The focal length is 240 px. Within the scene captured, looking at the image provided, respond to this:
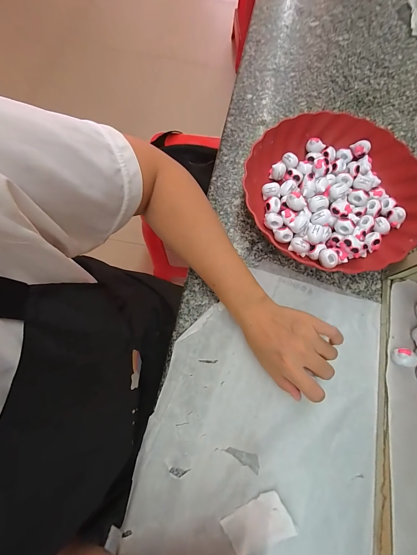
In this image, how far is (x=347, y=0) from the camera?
20.12 inches

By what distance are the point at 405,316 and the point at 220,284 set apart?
23.4cm

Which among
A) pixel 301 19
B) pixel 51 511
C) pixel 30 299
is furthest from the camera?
pixel 301 19

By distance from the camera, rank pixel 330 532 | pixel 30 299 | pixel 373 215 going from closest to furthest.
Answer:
1. pixel 30 299
2. pixel 330 532
3. pixel 373 215

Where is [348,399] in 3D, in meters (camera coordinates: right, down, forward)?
(0.168, 0.145, 0.277)

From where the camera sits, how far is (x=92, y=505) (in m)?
0.230

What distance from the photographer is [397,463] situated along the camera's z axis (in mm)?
244

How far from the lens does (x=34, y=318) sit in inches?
7.22

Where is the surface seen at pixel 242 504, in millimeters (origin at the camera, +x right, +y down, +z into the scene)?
(38, 240, 253)

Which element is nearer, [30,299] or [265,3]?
[30,299]

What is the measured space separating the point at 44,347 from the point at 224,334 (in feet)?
0.606

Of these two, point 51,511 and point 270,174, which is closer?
point 51,511

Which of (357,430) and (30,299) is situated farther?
(357,430)

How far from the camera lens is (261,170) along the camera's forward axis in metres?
0.360

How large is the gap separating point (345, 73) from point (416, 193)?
0.294 m

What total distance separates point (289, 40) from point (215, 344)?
596 mm

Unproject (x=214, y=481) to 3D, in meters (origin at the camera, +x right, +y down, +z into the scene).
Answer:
(0.009, 0.220, 0.261)

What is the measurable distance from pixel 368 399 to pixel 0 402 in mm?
349

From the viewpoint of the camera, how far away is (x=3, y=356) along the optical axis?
164 millimetres

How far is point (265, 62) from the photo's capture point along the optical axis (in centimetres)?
46.3

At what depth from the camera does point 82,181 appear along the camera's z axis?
195 mm

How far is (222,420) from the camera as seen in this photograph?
278mm

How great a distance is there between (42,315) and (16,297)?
0.025m
